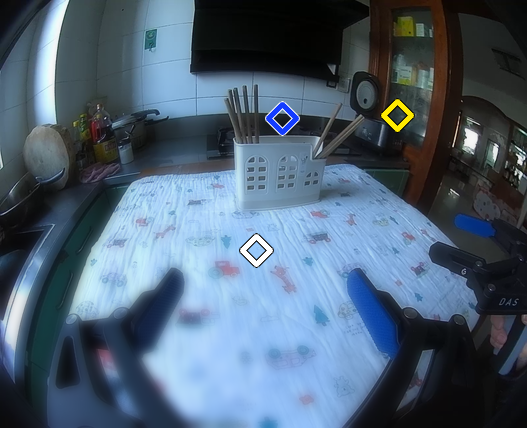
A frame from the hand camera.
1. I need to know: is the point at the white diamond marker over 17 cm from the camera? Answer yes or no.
yes
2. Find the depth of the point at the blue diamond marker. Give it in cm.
116.8 cm
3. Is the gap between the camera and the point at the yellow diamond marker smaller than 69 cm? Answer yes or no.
no
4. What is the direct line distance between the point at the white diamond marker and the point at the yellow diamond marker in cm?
137.6 cm
